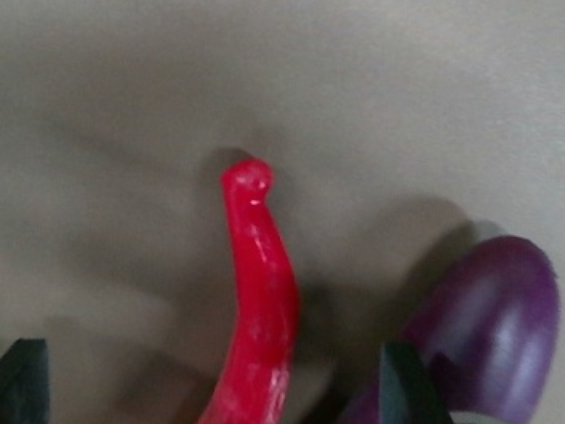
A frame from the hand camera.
Getting the TCP in line with the eggplant @ (x=487, y=324) takes 0.066m right and 0.016m up.
Getting the TCP in line with the chili @ (x=253, y=359) takes 0.010m right and 0.003m up.
In camera coordinates, the eggplant @ (x=487, y=324) has a depth of 0.149m.
